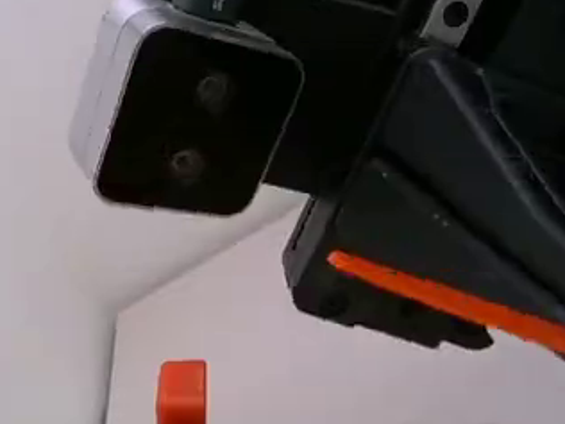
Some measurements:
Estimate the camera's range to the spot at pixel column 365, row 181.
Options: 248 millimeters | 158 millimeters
158 millimeters
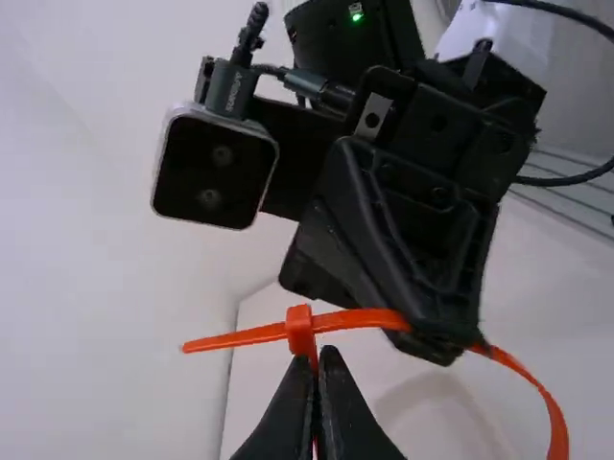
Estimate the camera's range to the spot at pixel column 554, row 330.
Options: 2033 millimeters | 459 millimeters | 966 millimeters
459 millimeters
